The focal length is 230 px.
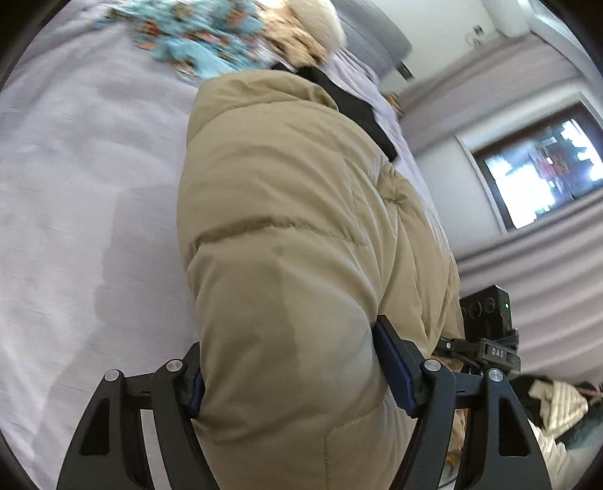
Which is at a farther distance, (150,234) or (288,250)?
(150,234)

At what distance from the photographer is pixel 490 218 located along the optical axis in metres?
1.089

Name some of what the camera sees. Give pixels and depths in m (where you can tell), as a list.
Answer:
- bed [75,196]
- puffy beige jacket [301,234]: 0.089 m

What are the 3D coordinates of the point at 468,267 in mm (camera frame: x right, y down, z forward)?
(949, 53, 1089)

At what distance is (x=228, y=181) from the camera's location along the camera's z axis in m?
0.093

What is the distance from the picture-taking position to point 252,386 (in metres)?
0.073

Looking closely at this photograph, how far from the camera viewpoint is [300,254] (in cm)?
8.6

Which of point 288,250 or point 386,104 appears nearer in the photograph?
point 288,250

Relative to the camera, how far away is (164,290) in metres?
0.181

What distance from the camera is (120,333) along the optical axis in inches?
5.61

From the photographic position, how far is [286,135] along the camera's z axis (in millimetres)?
106

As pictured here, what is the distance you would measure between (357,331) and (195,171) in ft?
0.355

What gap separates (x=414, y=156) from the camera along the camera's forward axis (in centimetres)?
155.0

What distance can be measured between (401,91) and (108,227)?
89.28 inches

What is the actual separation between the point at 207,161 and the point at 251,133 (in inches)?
1.05

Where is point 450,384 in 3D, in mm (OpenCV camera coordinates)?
(53, 45, 62)

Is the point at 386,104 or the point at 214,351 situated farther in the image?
the point at 386,104

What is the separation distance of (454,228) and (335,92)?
1.188m
